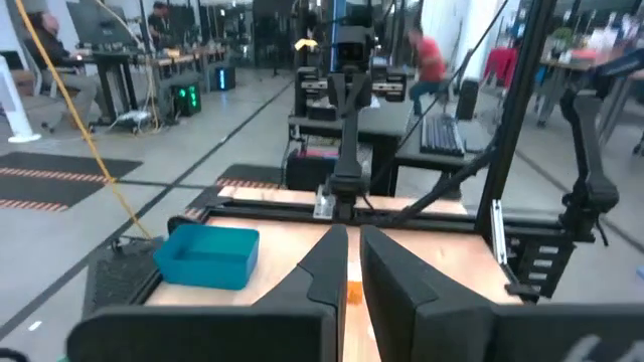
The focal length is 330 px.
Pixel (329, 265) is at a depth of 0.08 metres.
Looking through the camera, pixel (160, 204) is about 2.53 metres away.
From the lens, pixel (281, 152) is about 3.61 metres away.
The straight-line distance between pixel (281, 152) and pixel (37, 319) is 2.47 metres.
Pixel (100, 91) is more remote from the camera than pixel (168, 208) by 1.44 metres.
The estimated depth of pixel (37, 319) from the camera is 1.52 metres.
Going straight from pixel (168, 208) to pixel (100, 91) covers 2.48 metres.
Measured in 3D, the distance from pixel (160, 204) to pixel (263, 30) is 3.95 metres.
